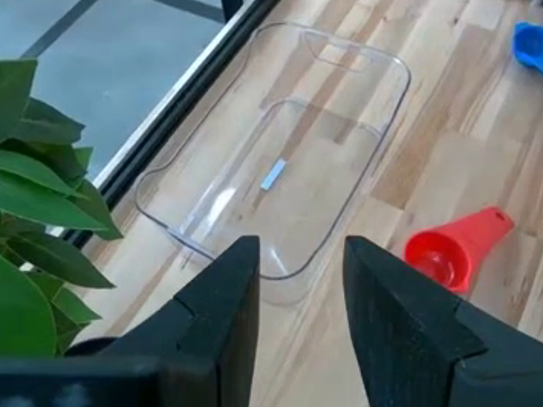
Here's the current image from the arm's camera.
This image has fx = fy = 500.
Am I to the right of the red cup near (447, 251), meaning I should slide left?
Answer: No.
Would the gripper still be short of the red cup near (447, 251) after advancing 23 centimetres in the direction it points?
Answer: Yes.
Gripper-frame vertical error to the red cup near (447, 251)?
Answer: Down by 17.0 centimetres.
